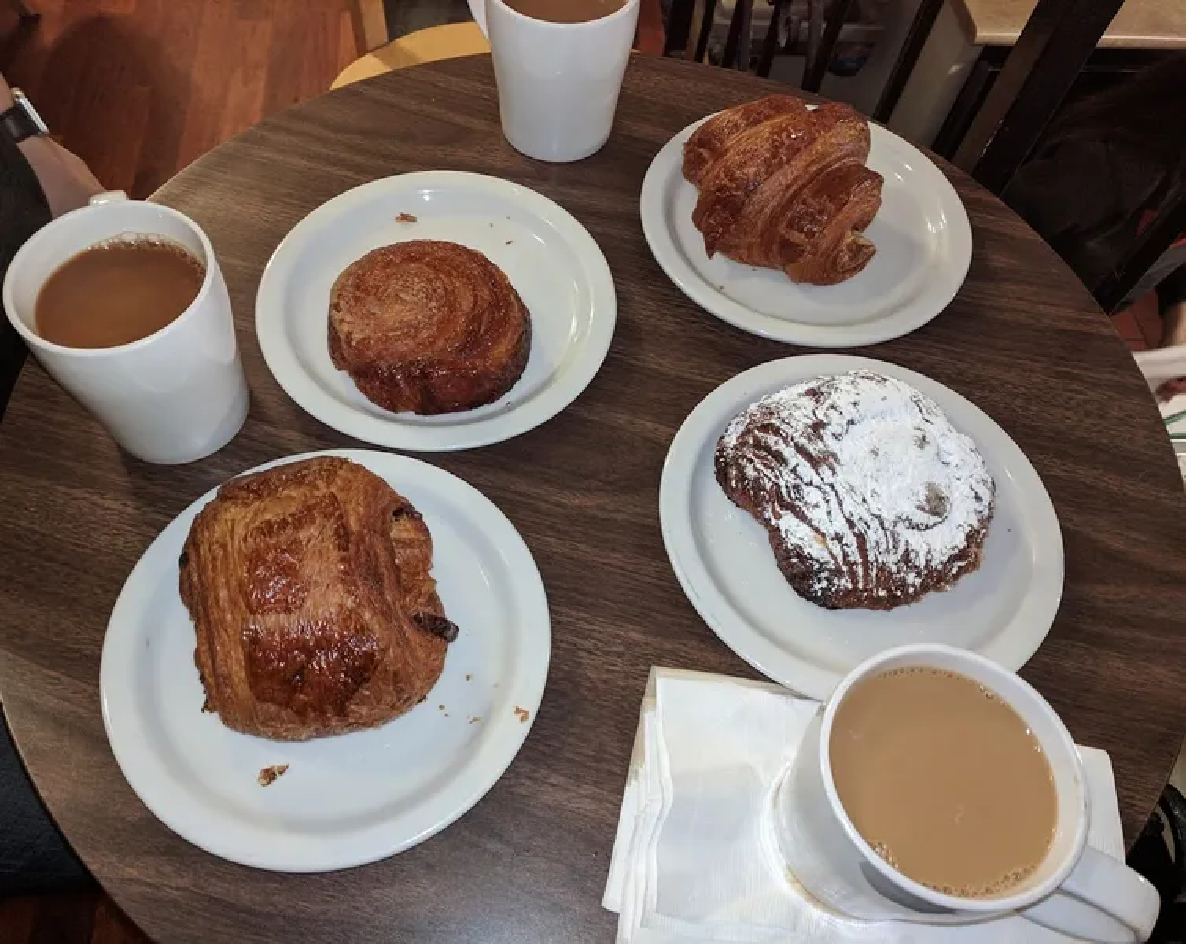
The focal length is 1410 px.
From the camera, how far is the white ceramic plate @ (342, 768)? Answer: 0.529 m
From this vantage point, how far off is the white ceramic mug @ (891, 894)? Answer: 0.459 m
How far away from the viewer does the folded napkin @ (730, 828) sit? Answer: 0.516 m
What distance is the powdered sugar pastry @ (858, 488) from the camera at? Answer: 0.575 m
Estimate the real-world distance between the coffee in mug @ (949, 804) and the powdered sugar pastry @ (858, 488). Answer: 0.150 m
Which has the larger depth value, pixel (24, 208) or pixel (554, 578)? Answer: pixel (24, 208)
